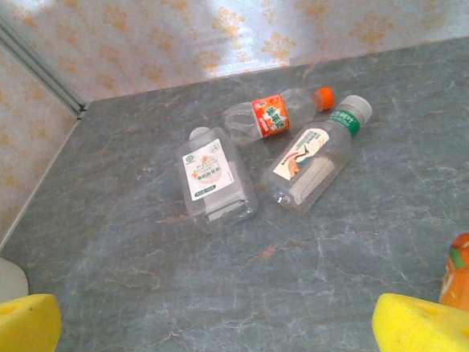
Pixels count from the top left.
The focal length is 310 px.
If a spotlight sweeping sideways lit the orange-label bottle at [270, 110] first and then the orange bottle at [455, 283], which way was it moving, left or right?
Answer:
right
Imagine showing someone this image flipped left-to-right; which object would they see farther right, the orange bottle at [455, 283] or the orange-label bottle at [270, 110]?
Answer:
the orange-label bottle
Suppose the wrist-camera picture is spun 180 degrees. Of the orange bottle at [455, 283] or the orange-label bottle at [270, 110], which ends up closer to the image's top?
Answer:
the orange bottle
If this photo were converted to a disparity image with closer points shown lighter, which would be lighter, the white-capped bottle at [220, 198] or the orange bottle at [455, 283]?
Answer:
the orange bottle
